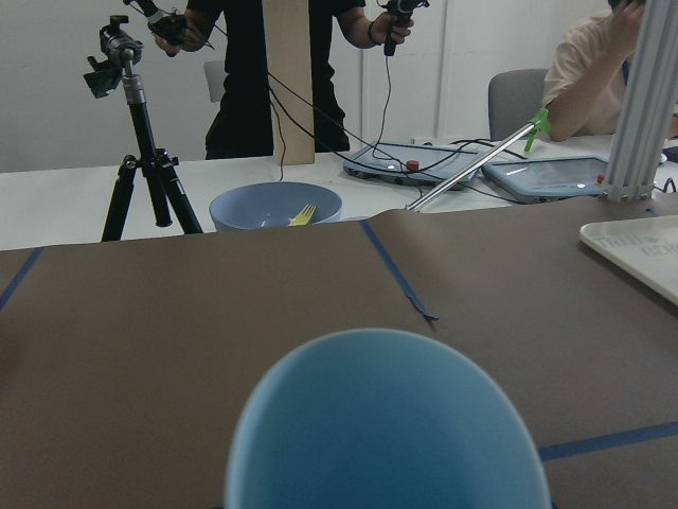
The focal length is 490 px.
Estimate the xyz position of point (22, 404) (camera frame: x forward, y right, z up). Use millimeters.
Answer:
(366, -236, -110)

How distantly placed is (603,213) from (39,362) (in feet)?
2.243

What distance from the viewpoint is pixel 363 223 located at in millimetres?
653

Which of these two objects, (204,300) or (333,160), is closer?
(204,300)

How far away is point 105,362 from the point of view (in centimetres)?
40.8

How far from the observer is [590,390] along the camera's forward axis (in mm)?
379

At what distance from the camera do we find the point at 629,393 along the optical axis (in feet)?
1.230

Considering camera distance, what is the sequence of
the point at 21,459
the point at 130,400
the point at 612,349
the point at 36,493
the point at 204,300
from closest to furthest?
the point at 36,493 → the point at 21,459 → the point at 130,400 → the point at 612,349 → the point at 204,300

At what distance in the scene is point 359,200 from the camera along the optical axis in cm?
100.3

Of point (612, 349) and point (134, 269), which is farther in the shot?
point (134, 269)

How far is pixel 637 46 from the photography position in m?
0.642

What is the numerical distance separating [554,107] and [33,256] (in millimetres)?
1345

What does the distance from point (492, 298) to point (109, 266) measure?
41.4 centimetres

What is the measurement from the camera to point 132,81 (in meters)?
0.596

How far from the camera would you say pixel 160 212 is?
671 mm

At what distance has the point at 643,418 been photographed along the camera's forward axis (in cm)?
35.2

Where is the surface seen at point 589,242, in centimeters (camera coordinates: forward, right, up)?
(58.3, 29.6, 1.8)

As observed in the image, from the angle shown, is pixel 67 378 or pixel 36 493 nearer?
pixel 36 493

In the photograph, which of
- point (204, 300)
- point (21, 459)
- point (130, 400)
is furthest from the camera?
point (204, 300)

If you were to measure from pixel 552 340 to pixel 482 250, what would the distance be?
0.172 meters

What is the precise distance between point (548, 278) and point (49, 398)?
47.6cm

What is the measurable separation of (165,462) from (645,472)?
0.308 meters

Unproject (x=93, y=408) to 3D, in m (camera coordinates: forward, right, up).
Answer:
(0.363, -0.181, -0.112)
